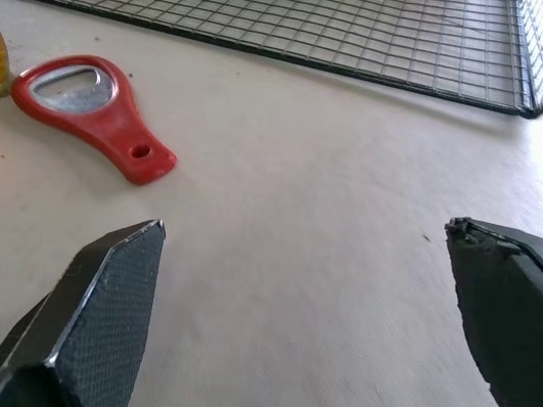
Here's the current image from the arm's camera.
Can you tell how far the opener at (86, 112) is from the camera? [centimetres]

The camera is 16.7 cm from the opener at (86, 112).

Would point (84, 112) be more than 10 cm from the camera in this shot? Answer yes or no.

yes

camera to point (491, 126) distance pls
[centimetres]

18.6 cm from the camera.

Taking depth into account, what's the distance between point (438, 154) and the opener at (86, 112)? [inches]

About 5.9 in.

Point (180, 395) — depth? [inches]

Roughly 3.9 in.

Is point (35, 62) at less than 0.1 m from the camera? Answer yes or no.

no

